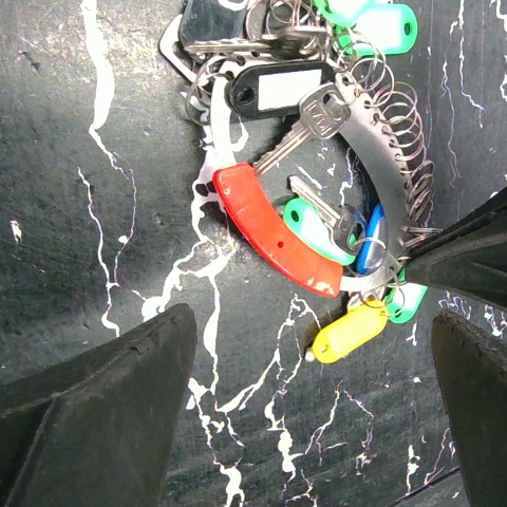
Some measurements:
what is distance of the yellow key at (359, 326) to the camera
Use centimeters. 25.1
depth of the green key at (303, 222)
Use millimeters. 219
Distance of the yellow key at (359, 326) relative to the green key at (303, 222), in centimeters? 7.0
